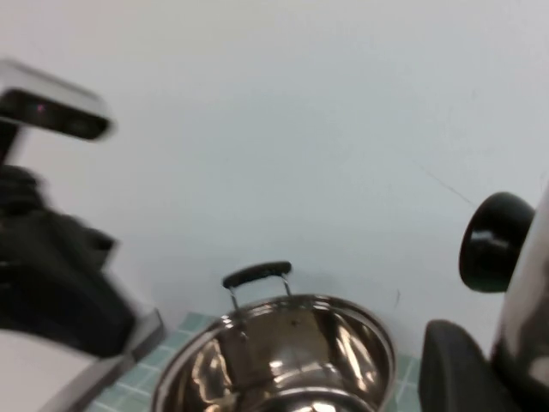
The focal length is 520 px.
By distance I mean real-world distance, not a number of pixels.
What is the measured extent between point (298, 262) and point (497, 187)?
0.27 m

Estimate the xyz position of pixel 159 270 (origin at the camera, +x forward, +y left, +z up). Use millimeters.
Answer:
(833, 181, -85)

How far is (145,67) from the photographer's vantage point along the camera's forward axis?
24.58 inches

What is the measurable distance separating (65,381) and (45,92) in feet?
2.00

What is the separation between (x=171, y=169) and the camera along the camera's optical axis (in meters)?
0.69

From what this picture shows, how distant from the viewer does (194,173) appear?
0.67 metres

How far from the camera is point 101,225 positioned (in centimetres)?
85.8

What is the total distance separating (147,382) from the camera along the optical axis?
0.71 metres

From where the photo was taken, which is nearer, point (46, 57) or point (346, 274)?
point (346, 274)

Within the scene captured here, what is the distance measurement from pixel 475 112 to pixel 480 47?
0.178ft

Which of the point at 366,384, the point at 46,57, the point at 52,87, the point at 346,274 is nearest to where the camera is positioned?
the point at 52,87

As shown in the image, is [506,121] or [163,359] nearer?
[506,121]

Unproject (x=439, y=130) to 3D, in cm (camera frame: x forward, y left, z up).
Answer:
(47.0, -15.0, 7.9)

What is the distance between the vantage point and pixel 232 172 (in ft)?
2.09

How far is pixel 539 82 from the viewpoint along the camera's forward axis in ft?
1.34

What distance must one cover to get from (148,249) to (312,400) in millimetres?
372

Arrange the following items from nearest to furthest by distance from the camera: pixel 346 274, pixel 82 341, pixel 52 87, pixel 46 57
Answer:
pixel 82 341 → pixel 52 87 → pixel 346 274 → pixel 46 57

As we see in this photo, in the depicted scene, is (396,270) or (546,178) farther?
(396,270)

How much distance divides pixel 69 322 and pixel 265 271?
37.5 cm

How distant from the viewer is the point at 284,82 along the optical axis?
1.746 feet

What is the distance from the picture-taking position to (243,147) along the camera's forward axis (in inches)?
23.82

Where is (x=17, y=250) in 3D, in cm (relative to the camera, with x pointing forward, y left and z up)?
(22.2, 10.8, -1.4)

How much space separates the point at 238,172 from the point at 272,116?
0.10 m
